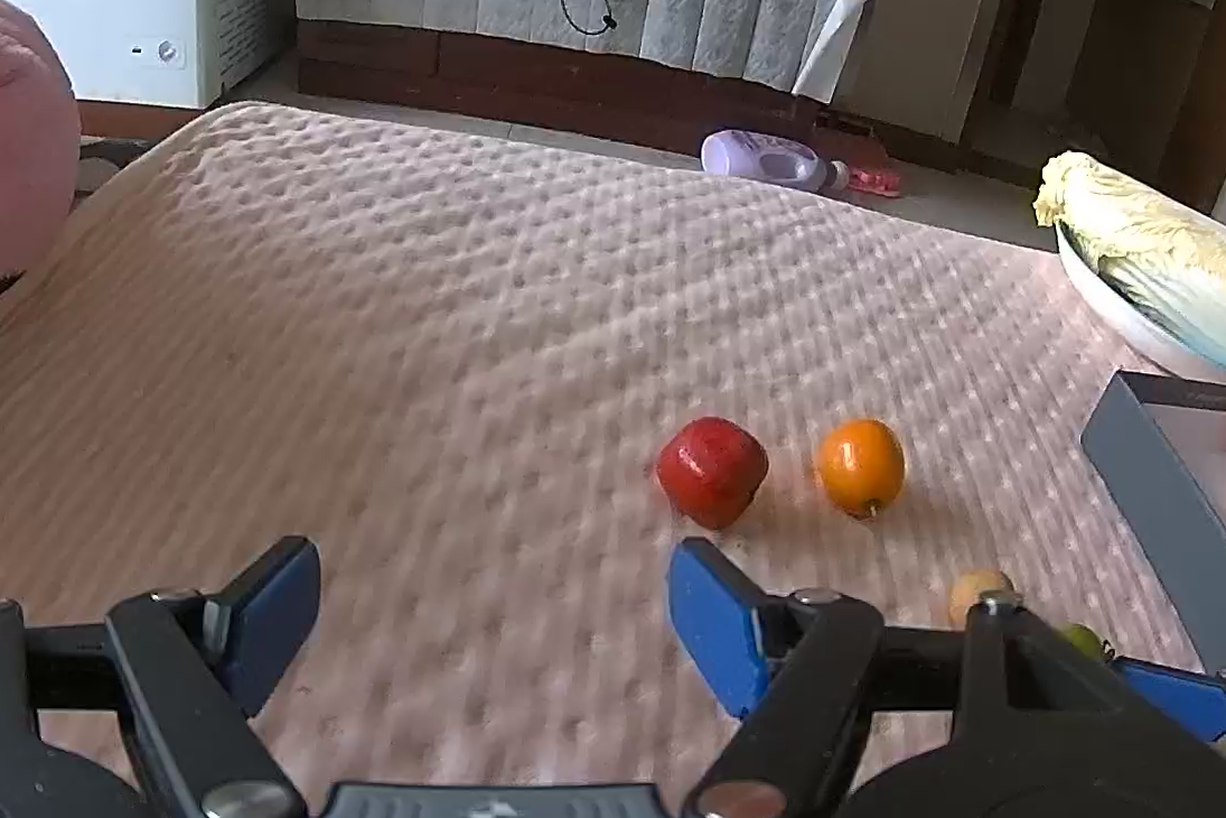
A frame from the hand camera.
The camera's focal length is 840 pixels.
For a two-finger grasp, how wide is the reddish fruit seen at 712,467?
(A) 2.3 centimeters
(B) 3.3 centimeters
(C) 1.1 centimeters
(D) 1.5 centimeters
(B) 3.3 centimeters
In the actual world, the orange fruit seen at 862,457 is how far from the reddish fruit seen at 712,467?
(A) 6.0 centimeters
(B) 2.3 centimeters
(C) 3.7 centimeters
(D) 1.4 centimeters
(A) 6.0 centimeters
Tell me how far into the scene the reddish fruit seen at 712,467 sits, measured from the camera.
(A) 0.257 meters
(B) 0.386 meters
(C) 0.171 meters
(A) 0.257 meters
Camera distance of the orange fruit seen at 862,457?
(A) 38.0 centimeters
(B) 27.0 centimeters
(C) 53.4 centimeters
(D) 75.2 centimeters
(B) 27.0 centimeters
